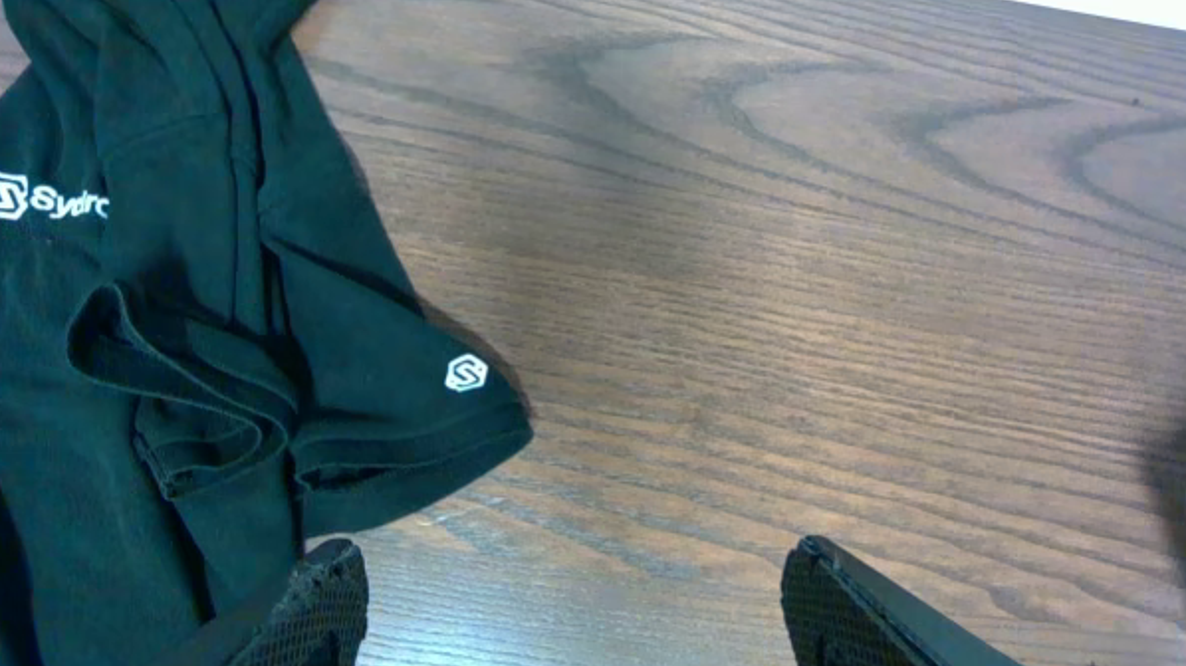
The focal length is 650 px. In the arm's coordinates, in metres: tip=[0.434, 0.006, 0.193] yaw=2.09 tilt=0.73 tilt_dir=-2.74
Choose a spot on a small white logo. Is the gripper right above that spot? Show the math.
Small white logo: pixel (2, 195)
Where the gripper would land: (528, 537)
Offset right in the image ~ -0.241 m
Offset up in the image ~ 0.146 m
Image right, in the arm's axes = (cos(yaw), sin(yaw)) = (cos(2.09), sin(2.09)) = (-0.496, 0.868)
Image up, in the arm's axes = (-sin(yaw), cos(yaw)) = (-0.868, -0.496)
Move = offset right * image right + offset up * image up = -0.241 * (-0.496, 0.868) + 0.146 * (-0.868, -0.496) = (-0.007, -0.282) m
Target = tip + move = (0.434, 0.006) + (-0.007, -0.282) = (0.427, -0.276) m
Distance to move = sqrt((-0.007)**2 + (-0.282)**2) = 0.282 m
Lined up (within 0.02 m)? 0.282 >= 0.02, so no
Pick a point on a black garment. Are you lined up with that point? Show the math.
Black garment: pixel (213, 403)
Where the gripper would land: (528, 537)
Offset right in the image ~ -0.127 m
Offset up in the image ~ 0.050 m
Image right, in the arm's axes = (cos(yaw), sin(yaw)) = (cos(2.09), sin(2.09)) = (-0.496, 0.868)
Image up, in the arm's axes = (-sin(yaw), cos(yaw)) = (-0.868, -0.496)
Move = offset right * image right + offset up * image up = -0.127 * (-0.496, 0.868) + 0.050 * (-0.868, -0.496) = (0.020, -0.135) m
Target = tip + move = (0.434, 0.006) + (0.020, -0.135) = (0.454, -0.129) m
Distance to move = sqrt(0.020**2 + (-0.135)**2) = 0.136 m
Lined up (within 0.02 m)? 0.136 >= 0.02, so no
